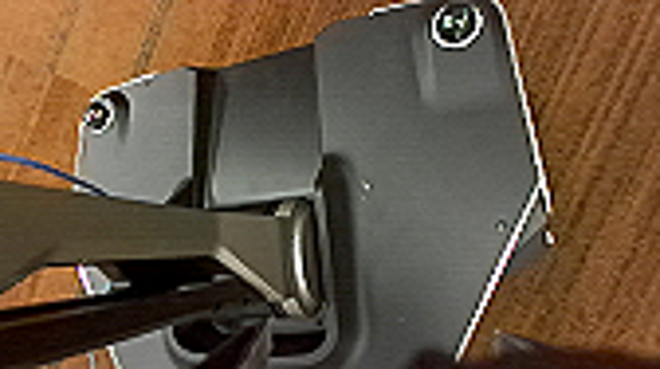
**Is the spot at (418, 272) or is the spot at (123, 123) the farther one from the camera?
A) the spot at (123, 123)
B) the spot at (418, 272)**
A

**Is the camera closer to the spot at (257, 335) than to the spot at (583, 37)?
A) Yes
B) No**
A

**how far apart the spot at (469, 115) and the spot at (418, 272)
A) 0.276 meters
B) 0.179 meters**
B

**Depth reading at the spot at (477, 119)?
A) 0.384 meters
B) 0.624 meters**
A

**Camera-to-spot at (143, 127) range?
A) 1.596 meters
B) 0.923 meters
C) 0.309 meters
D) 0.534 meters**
D

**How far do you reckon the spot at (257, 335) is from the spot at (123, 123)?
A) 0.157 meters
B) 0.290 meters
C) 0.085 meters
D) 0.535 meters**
D

